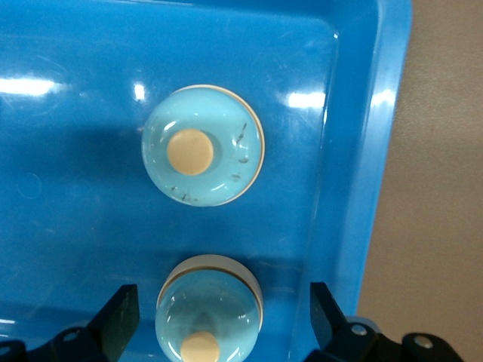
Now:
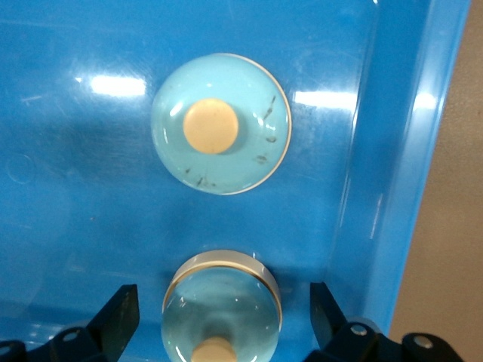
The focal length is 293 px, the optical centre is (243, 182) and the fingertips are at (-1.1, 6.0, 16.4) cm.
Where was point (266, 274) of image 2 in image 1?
[246, 273]
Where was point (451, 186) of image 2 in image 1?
[405, 180]
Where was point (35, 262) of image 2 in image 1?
[44, 268]
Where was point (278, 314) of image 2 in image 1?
[258, 309]
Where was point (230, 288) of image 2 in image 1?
[214, 288]
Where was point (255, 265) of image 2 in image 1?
[236, 266]
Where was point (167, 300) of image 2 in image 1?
[160, 300]
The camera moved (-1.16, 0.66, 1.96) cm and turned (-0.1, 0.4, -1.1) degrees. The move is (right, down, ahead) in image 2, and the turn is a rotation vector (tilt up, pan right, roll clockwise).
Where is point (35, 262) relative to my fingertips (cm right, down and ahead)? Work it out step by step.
Same point in image 1: (44, 268)
Lens distortion: small
With the camera's turn undone = (44, 268) rotated by (0.1, -0.4, 1.1) degrees = (39, 264)
Disparity in x = 39 - 35 = 4 px, too small to triangulate
Estimated depth ~ 17.0 cm
Right of the camera = (x - centre x) * depth / focal length = (35 - 243) * 17.0 / 293 = -12.1 cm
Down from the camera = (y - centre y) * depth / focal length = (262 - 182) * 17.0 / 293 = 4.6 cm
From the fingertips = (right, down, depth) - fingertips = (-12.1, 4.6, 17.0) - (-1.1, 6.0, 16.4) = (-11.0, -1.4, 0.6) cm
Between the fingers? no
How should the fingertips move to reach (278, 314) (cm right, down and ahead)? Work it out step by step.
Same point in image 1: (258, 309)
Lens distortion: small
With the camera's turn undone = (258, 309) rotated by (0.1, -0.4, 1.1) degrees = (254, 309)
Disparity in x = 254 - 278 = -24 px
Pixels from centre = 254 - 243 = 11 px
Depth = (focal length * move right - pixels from centre * move ahead) / disparity = (293 * (-1.16) - 11 * 1.96) / (-24) = (-339.88 - 21.56) / (-24) = -361.44 / (-24) = 15.1 cm
Right of the camera = (x - centre x) * depth / focal length = (278 - 243) * 15.1 / 293 = 1.8 cm
Down from the camera = (y - centre y) * depth / focal length = (314 - 182) * 15.1 / 293 = 6.8 cm
From the fingertips = (right, down, depth) - fingertips = (1.8, 6.8, 15.1) - (-1.1, 6.0, 16.4) = (2.9, 0.8, -1.3) cm
Between the fingers? maybe
